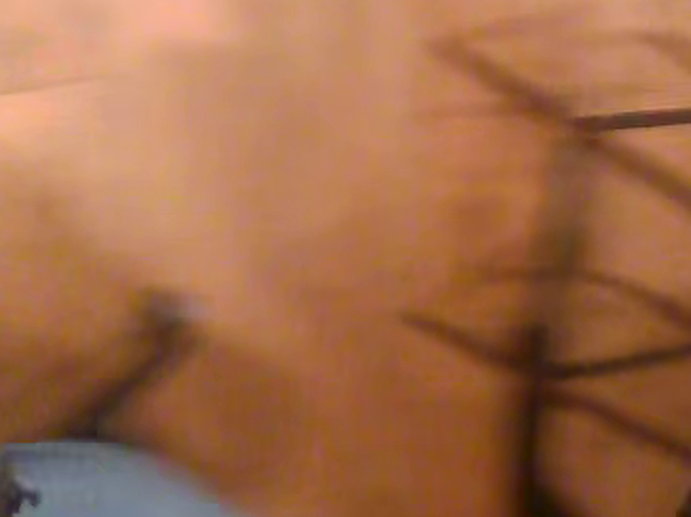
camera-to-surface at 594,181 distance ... 46.9 centimetres
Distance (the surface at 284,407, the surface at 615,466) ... 19.5 centimetres
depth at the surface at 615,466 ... 56.2 centimetres
